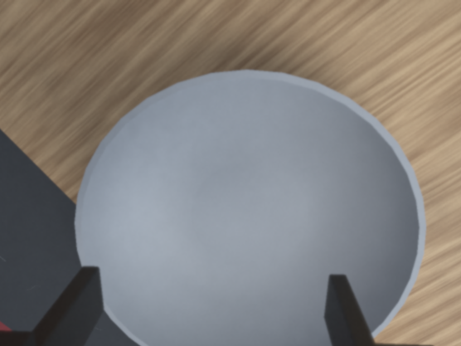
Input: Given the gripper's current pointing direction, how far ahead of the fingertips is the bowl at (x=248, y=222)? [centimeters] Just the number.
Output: 8
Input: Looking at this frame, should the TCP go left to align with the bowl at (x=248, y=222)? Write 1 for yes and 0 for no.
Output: 0
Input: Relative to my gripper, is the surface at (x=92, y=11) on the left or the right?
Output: left
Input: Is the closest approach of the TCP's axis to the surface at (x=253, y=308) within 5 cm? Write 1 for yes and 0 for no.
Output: 0
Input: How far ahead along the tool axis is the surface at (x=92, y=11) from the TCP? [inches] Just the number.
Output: 3
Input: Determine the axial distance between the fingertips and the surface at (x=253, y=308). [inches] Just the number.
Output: 3
